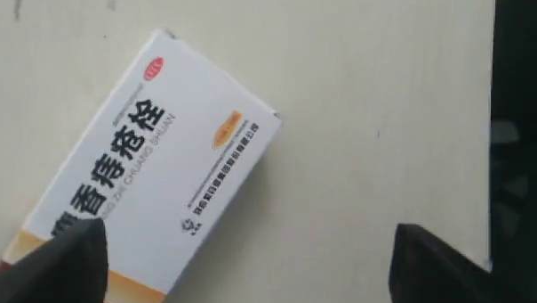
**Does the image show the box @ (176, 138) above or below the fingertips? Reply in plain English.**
In the image, the box @ (176, 138) is above the fingertips.

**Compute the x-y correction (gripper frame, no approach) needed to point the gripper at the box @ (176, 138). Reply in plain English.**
In the wrist camera view, aligning the jaws with the box takes a move of 2.8 centimetres to the left and 1.7 centimetres up.

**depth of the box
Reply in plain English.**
The box has a depth from the camera of 15.4 centimetres.

